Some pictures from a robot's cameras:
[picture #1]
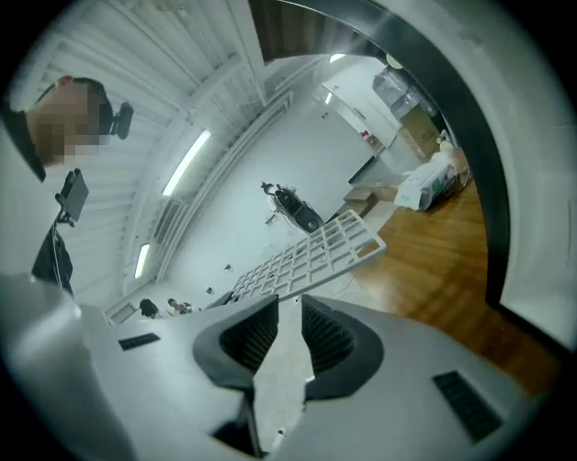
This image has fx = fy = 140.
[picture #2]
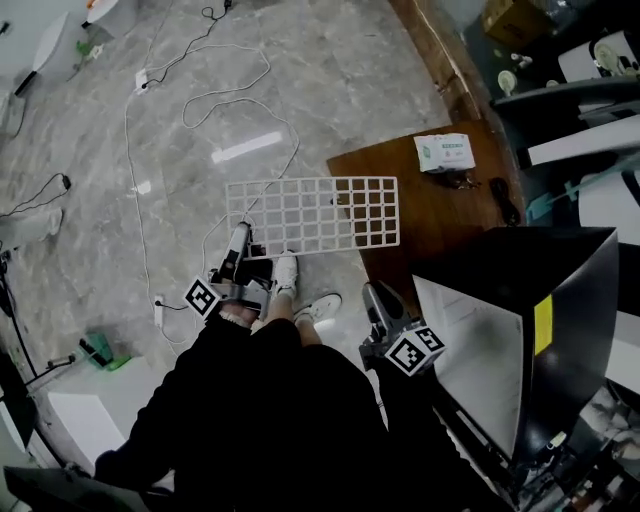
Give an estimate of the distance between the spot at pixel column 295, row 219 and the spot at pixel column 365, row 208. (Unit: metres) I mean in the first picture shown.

1.11 metres.

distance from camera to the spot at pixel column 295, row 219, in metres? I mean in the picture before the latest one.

2.07 metres.

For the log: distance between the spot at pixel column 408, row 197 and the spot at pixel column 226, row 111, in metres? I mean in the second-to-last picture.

2.85 metres.

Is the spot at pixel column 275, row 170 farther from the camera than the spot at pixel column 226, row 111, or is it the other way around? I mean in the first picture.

The spot at pixel column 275, row 170.

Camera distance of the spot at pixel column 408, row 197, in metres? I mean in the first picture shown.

0.31 metres.

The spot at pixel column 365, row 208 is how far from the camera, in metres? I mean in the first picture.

2.01 metres.

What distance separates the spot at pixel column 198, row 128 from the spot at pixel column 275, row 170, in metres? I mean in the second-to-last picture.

1.70 metres.

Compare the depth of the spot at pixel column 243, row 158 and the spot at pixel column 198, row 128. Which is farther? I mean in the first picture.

The spot at pixel column 243, row 158.

